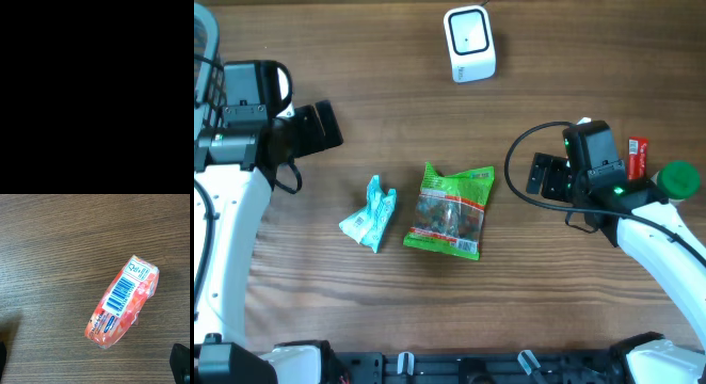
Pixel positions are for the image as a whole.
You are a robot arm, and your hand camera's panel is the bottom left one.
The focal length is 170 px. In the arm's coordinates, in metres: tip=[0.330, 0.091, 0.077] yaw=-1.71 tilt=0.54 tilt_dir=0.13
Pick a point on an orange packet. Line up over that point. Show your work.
Orange packet: pixel (124, 301)
Where the gripper would land: (95, 339)
Gap right in the image ≈ 0.021 m
Gap up in the image ≈ 0.028 m
Image right, in the arm's axes = (cos(yaw), sin(yaw)) = (cos(-1.71), sin(-1.71)) = (-0.139, -0.990)
Image up, in the arm's axes = (-sin(yaw), cos(yaw)) = (0.990, -0.139)
Move = gap right × image right + gap up × image up = 0.021 × (-0.139, -0.990) + 0.028 × (0.990, -0.139) = (0.025, -0.025) m
Target = tip + move = (0.330, 0.091) + (0.025, -0.025) = (0.355, 0.066) m
Distance to move = √(0.025² + (-0.025)²) = 0.035 m
Lined up to begin with (within 0.02 m)? 0.035 ≥ 0.02, so no
